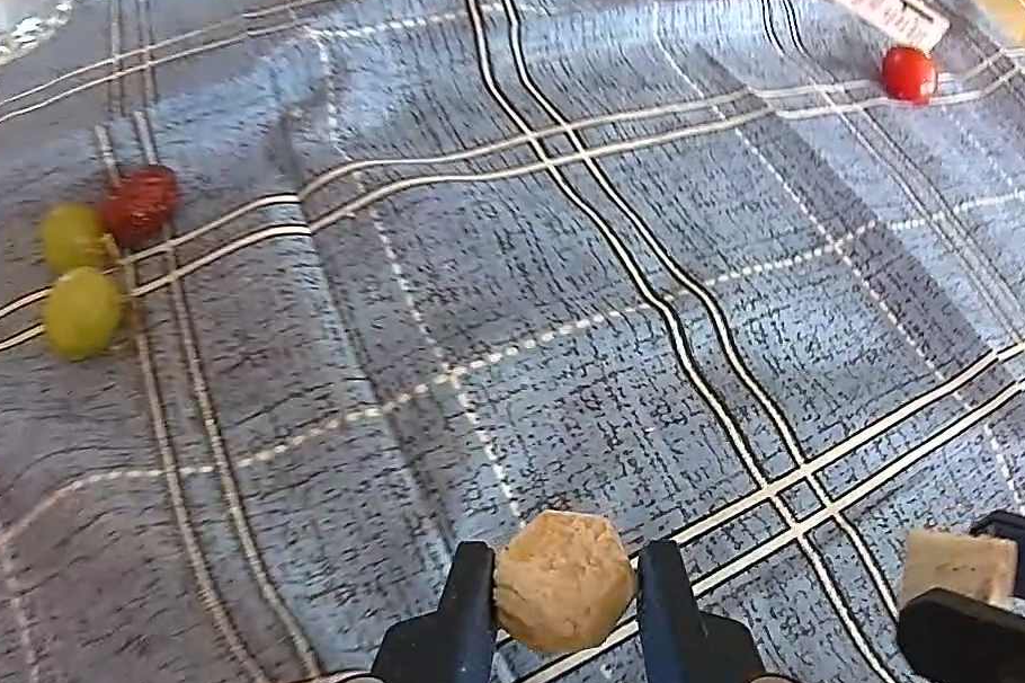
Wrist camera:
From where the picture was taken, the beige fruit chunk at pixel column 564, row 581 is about 10.8 centimetres away.
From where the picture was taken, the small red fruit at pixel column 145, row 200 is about 19.4 centimetres away.
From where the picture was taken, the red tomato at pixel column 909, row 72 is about 30.3 centimetres away.
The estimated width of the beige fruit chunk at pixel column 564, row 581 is 2.3 centimetres.
